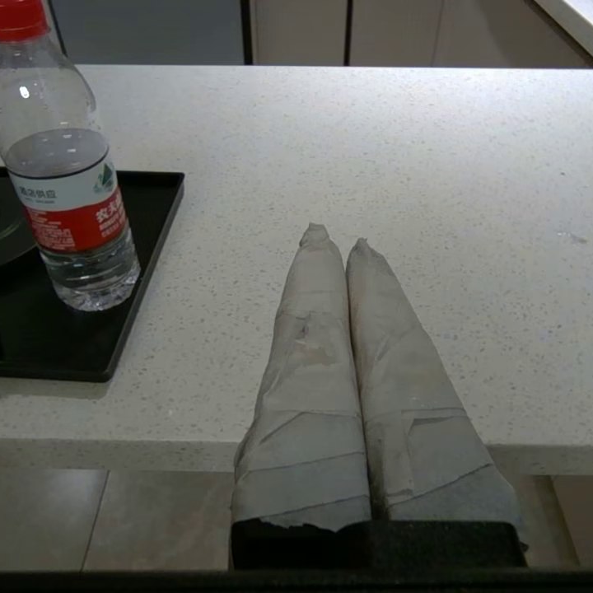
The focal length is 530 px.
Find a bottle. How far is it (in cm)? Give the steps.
Pixel: (52, 145)
Edge pixels: (6, 165), (103, 135)
Span in pixels = sqrt((103 - 6)^2 + (165 - 135)^2) = 102 px
Actual span ≈ 6.0 cm
Depth = focal length * actual span / span in pixels = 530 * 6.0 / 102 = 31.2 cm
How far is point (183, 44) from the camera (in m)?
1.834
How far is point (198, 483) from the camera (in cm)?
114.7
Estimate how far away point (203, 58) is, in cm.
186.9
